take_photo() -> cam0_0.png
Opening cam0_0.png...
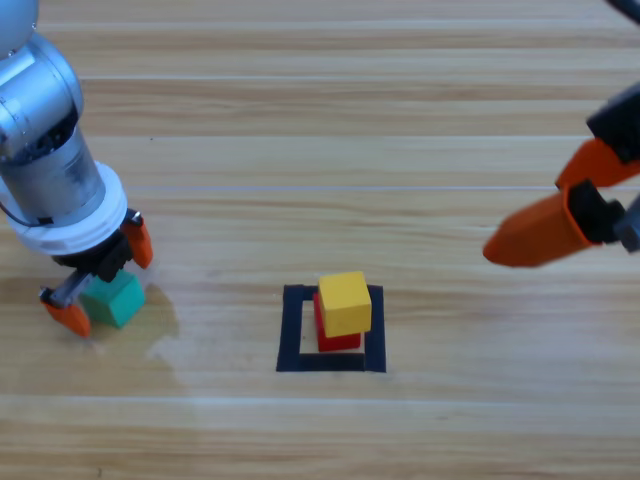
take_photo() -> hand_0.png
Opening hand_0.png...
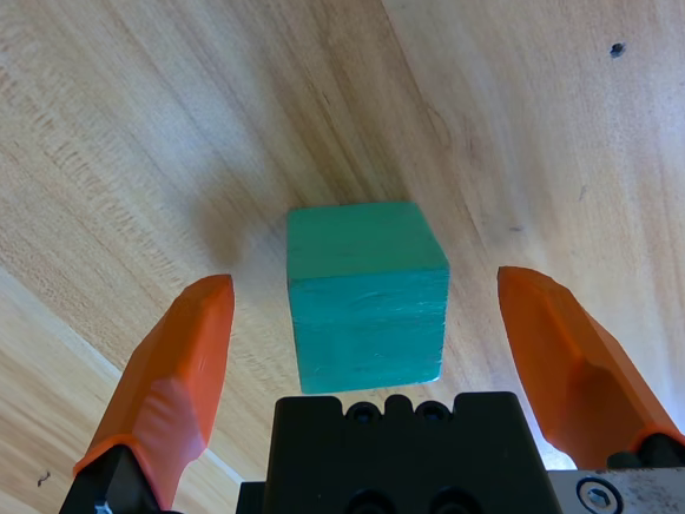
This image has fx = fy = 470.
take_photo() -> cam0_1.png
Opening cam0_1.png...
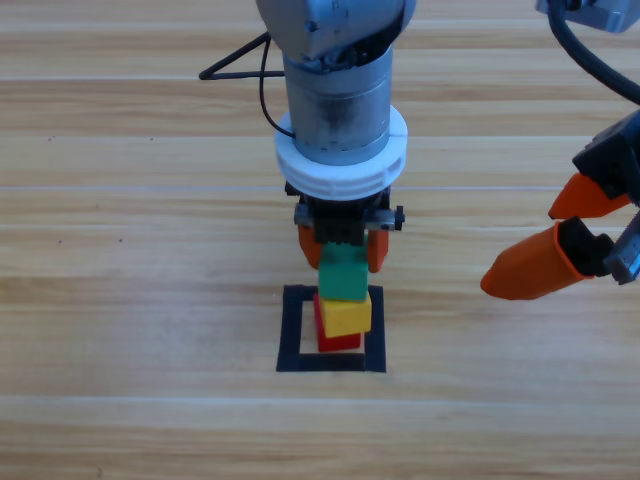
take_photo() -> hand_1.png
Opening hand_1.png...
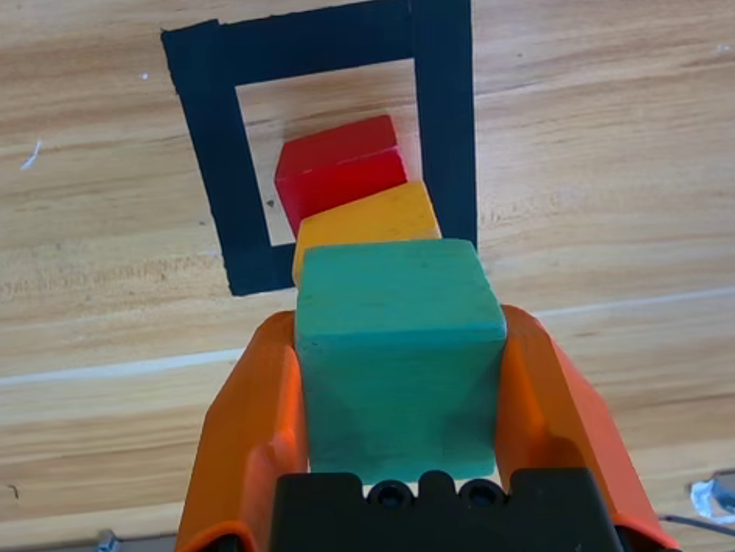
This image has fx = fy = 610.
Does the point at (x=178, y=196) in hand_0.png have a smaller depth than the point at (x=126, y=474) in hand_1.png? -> Yep.
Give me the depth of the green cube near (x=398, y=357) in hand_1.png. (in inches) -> Approximately 4.7 inches.
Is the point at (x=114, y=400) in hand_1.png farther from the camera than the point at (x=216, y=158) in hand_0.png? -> Yep.
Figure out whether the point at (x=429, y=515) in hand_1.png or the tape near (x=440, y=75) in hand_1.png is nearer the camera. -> The point at (x=429, y=515) in hand_1.png.
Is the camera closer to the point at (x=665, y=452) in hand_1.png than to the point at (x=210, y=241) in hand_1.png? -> Nope.
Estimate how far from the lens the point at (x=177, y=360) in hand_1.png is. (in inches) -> Approximately 10.6 inches.
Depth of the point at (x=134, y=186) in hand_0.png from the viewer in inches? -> Approximately 5.4 inches.
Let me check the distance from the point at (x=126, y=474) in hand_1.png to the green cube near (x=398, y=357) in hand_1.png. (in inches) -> Approximately 9.3 inches.
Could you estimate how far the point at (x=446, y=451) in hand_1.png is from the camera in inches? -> Approximately 5.2 inches.
